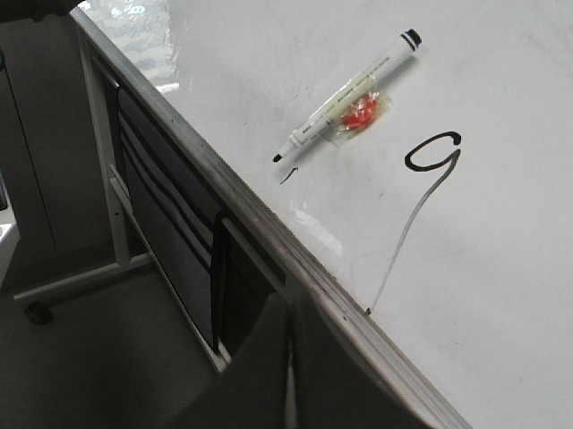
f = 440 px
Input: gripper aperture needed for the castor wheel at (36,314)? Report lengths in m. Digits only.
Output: 0.069
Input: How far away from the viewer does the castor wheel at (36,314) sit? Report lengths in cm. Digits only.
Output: 118.6
